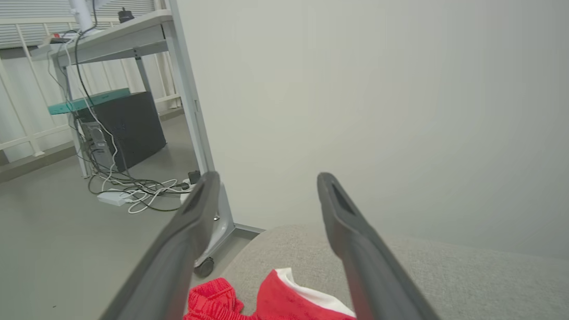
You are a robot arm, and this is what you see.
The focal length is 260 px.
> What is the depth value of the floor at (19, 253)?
about 961 mm
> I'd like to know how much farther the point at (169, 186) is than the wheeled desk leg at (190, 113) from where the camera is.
about 510 mm
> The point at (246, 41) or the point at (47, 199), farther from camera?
the point at (47, 199)
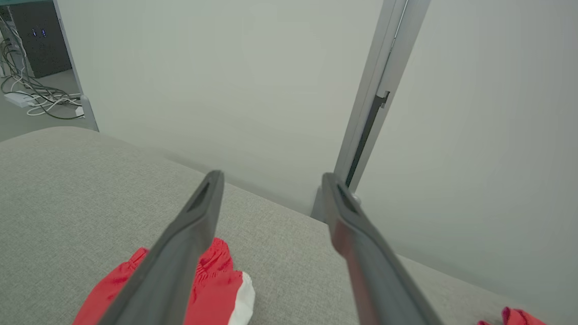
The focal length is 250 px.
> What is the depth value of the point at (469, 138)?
about 464 mm
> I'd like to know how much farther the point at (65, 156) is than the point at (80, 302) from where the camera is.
about 190 mm
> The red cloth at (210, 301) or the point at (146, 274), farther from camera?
the red cloth at (210, 301)
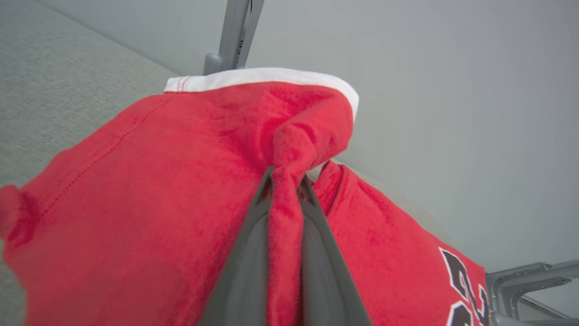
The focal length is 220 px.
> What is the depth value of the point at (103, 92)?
about 183 mm
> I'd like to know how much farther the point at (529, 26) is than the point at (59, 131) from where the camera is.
about 136 mm
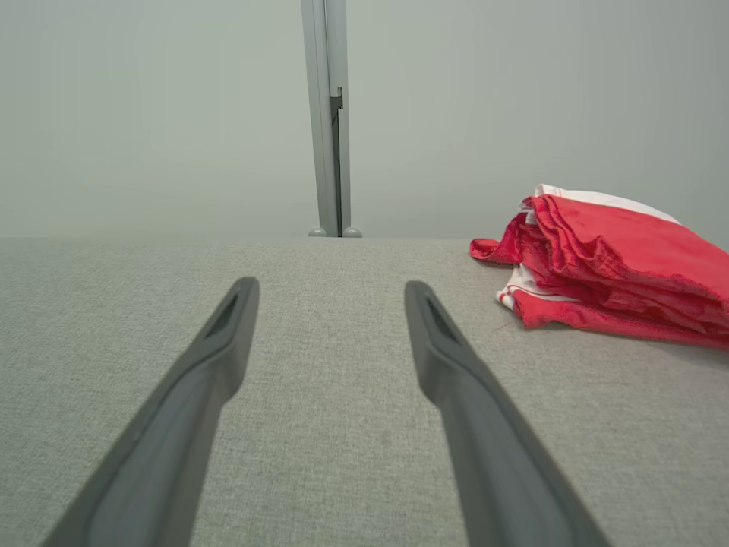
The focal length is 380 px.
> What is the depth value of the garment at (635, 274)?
about 257 mm
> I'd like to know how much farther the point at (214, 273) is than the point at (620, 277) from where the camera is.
about 98 mm
